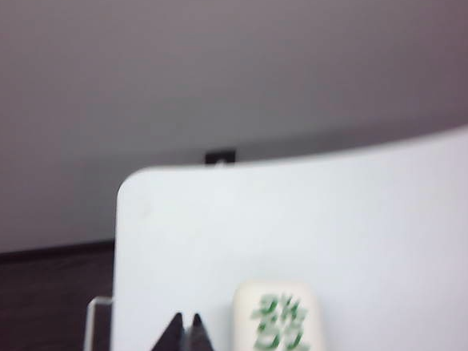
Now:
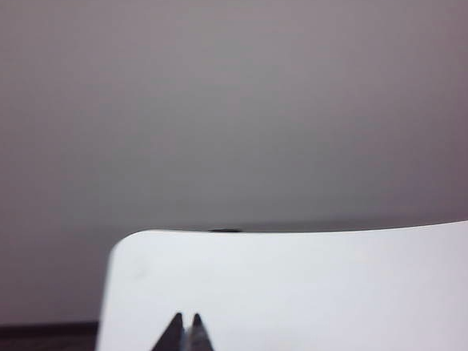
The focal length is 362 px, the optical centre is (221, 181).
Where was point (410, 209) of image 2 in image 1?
[401, 115]
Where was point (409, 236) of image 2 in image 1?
[390, 156]
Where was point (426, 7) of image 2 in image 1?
out of view
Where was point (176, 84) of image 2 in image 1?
[157, 8]
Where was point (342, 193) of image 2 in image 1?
[334, 106]
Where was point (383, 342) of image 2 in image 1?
[358, 256]
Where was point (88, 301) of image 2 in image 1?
[102, 222]
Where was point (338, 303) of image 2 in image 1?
[322, 224]
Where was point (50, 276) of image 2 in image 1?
[63, 204]
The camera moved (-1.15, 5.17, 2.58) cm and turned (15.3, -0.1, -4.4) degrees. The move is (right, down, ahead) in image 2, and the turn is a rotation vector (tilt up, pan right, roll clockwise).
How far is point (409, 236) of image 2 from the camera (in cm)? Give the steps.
Match in image 1: (390, 156)
Lens distortion: small
Without the rotation = (390, 156) rotated by (-15.3, 0.1, 4.4) degrees = (392, 267)
Parallax in y = 267 - 236 = 31 px
Pixels from centre = 267 - 181 = 86 px
Depth = (focal length · move down - pixels from centre · move ahead) / parallax = (362 · 5.17 - 86 · 2.58) / 31 = (1871.54 - 221.88) / 31 = 1649.66 / 31 = 53.2 cm
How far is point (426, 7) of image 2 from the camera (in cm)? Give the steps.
Match in image 1: out of view, so can't triangulate
Estimated depth ≈ 67.4 cm
